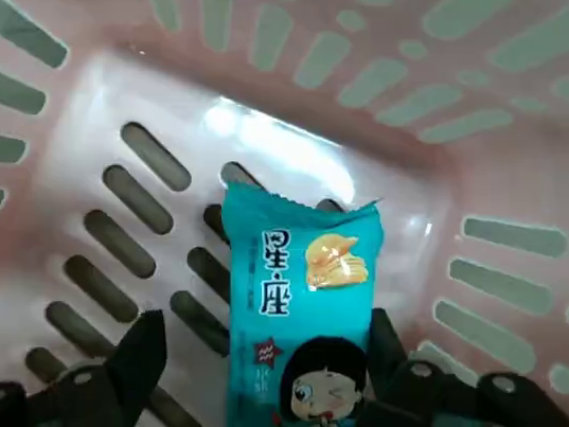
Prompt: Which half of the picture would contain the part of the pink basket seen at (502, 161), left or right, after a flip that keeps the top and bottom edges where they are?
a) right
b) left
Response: b

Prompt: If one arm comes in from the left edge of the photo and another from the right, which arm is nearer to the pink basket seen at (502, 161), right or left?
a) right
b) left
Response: a

